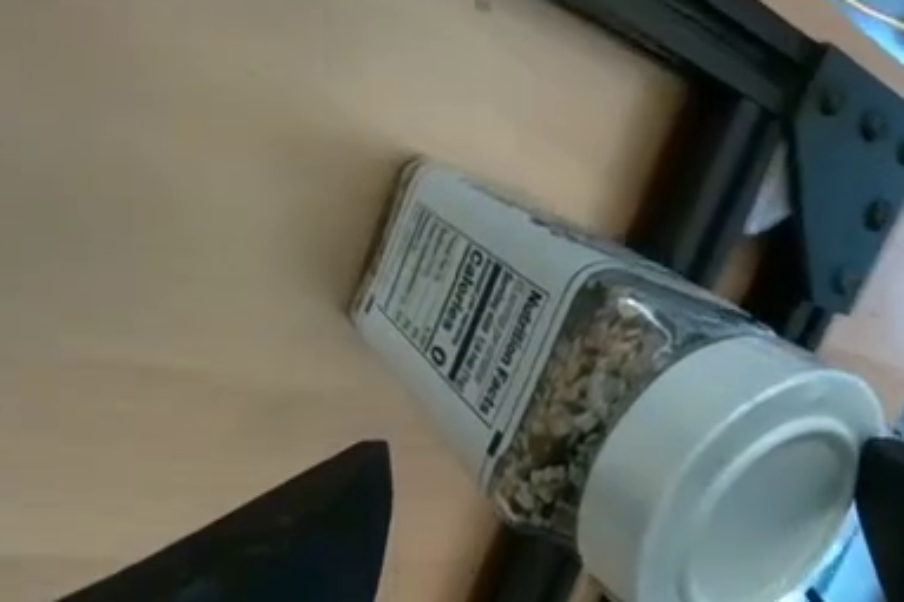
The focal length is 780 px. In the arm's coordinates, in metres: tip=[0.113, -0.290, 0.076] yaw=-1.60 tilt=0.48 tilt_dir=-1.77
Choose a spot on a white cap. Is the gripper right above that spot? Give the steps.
White cap: at (737, 499)
Spot straight below the gripper: (627, 489)
Gap right in the picture ≈ 0.012 m
Gap up in the picture ≈ 0.001 m
Picture right, in the arm's axes = (cos(yaw), sin(yaw)) = (cos(-1.60), sin(-1.60)) = (-0.029, -1.000)
Picture up, in the arm's axes = (-sin(yaw), cos(yaw)) = (1.000, -0.029)
Move = gap right × picture right + gap up × picture up = 0.012 × (-0.029, -1.000) + 0.001 × (1.000, -0.029) = (0.001, -0.012) m
Goal = tip + move = (0.113, -0.290) + (0.001, -0.012) = (0.114, -0.302) m
Length of the move = √(0.001² + (-0.012)²) = 0.012 m
Lined up (within 0.02 m)? 0.012 < 0.02, so yes
